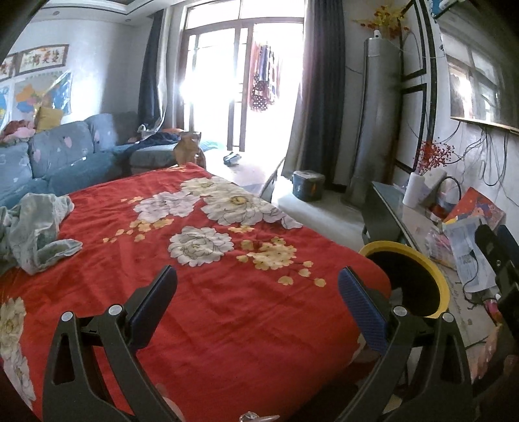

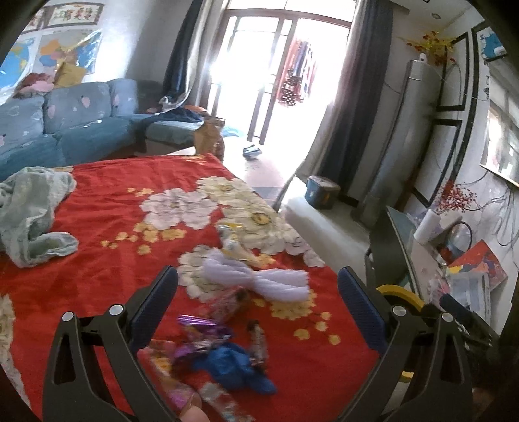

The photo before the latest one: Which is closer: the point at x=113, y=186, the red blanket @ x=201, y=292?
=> red blanket @ x=201, y=292
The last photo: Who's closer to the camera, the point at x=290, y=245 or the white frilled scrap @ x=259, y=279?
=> white frilled scrap @ x=259, y=279
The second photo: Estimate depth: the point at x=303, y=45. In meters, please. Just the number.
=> 1.95
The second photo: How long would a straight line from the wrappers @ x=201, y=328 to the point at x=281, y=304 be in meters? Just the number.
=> 0.12
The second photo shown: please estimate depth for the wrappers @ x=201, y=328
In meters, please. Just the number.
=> 0.17
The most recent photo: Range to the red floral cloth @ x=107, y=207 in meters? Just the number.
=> 0.32
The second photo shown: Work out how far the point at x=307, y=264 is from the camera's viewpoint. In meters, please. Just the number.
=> 0.34
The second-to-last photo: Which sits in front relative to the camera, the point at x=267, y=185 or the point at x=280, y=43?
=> point at x=267, y=185
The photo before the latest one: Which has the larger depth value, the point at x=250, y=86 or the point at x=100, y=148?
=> point at x=250, y=86
